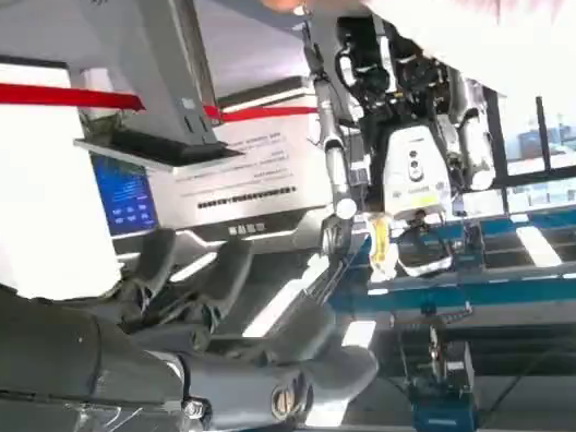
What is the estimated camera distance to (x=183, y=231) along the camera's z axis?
24.468 feet

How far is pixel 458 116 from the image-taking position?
2.139 m

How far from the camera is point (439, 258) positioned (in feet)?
7.004

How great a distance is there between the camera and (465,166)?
2123mm

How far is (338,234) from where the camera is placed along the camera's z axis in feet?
17.459
